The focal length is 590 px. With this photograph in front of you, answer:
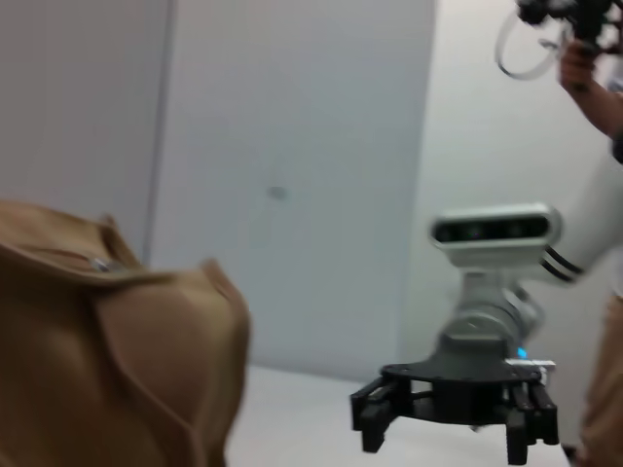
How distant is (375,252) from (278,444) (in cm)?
34.5

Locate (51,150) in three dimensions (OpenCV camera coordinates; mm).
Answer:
(-295, -100, 695)

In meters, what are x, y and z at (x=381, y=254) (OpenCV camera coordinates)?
(0.109, 0.026, 0.851)

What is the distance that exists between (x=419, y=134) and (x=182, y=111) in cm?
35.4

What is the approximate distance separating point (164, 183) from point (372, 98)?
0.337 m

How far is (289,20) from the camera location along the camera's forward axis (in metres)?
0.864

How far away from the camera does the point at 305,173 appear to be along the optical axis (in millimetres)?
867

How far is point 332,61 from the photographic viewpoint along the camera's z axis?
85.5 centimetres

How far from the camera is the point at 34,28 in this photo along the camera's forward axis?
2.127 ft

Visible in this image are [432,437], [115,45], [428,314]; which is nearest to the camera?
[432,437]

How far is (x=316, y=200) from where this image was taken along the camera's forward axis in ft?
2.841

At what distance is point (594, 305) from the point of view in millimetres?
2050

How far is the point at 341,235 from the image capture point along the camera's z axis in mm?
861

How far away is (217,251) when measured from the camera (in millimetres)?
899

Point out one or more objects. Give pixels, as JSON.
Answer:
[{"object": "bag", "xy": [108, 351]}]

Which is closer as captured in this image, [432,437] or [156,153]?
[432,437]

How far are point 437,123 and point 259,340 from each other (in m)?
1.353

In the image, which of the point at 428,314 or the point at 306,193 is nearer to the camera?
the point at 306,193
